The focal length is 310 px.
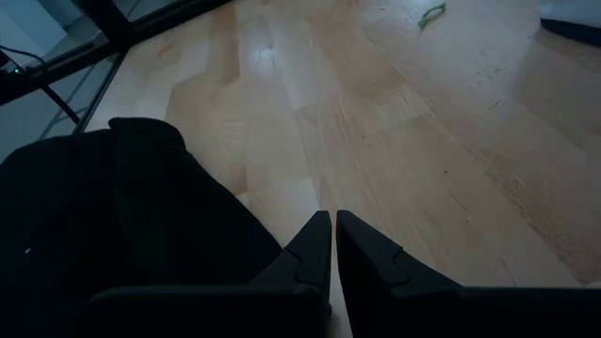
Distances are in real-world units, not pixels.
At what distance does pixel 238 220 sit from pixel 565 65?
218 mm

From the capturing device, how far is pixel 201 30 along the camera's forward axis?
0.46m

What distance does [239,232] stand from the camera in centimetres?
16.7

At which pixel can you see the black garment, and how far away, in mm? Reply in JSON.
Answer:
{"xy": [112, 216], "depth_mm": 149}

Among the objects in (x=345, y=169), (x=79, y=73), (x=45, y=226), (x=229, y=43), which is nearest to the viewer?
(x=45, y=226)

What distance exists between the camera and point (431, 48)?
24.0 cm

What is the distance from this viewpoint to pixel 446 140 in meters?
0.17

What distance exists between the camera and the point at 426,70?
223mm

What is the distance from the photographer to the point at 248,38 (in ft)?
1.24

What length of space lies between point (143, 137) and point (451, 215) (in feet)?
0.65

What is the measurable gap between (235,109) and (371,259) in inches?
9.15

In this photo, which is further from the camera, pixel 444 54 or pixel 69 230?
pixel 444 54

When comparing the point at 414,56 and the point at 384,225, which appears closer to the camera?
the point at 384,225

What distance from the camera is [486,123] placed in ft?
0.57

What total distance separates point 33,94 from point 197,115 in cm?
48.5

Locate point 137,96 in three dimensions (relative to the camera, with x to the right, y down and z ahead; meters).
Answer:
(-0.201, -0.091, 0.372)

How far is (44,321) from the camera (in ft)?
0.33

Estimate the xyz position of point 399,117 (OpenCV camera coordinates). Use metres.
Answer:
(0.065, -0.035, 0.200)
